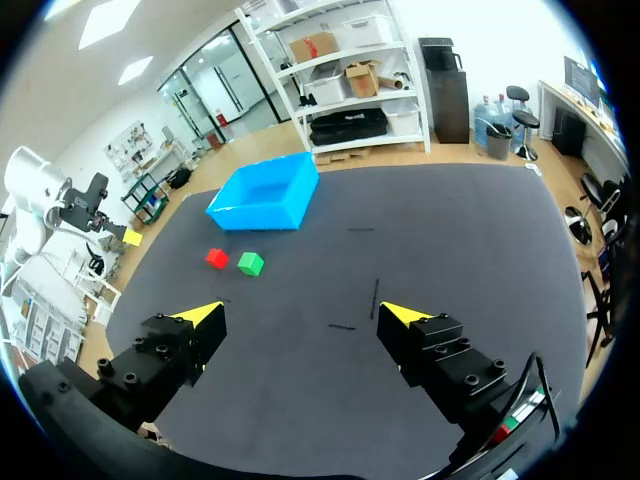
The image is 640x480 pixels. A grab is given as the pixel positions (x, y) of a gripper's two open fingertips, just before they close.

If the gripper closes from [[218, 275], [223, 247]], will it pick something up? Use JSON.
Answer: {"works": true}

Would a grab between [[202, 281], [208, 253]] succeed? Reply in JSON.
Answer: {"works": false, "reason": "misses"}

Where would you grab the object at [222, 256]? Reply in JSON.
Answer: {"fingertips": [[211, 270], [227, 250]]}

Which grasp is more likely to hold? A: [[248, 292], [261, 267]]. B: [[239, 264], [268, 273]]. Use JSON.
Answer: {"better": "B", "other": "finger_hits_object"}

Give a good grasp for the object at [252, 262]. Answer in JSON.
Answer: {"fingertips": [[242, 284], [259, 249]]}

